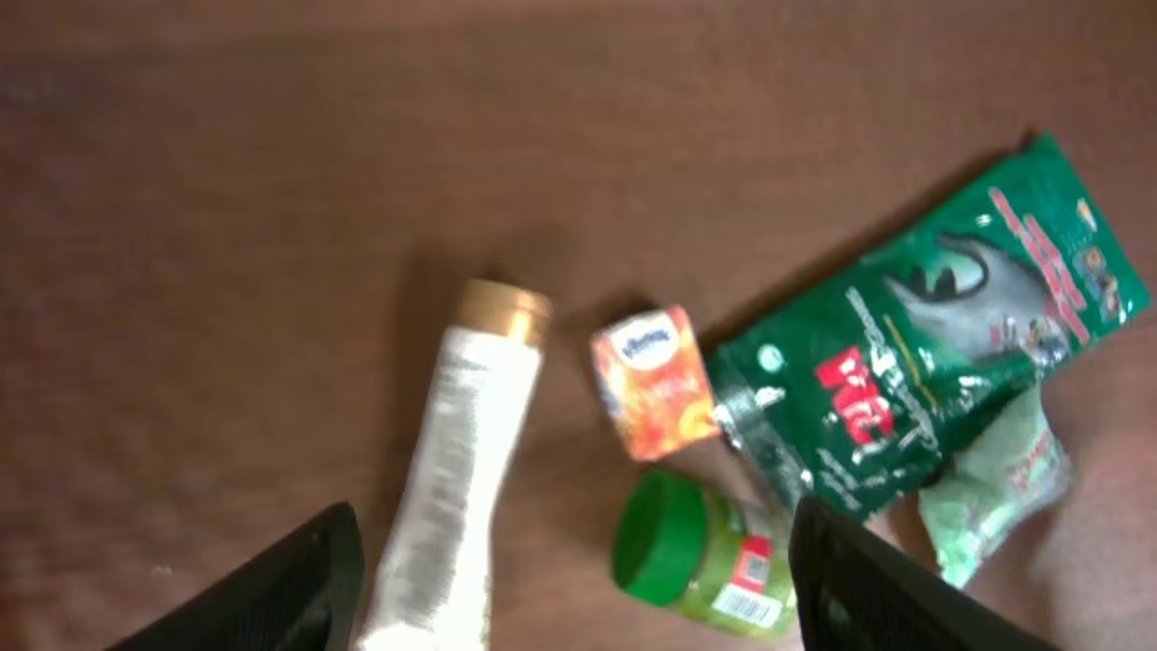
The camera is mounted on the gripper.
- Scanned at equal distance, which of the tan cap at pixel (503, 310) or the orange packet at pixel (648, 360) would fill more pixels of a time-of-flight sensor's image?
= the orange packet
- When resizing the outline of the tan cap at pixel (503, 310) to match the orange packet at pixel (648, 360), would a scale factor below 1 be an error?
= yes
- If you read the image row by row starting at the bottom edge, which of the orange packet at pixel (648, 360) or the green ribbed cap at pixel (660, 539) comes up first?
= the green ribbed cap
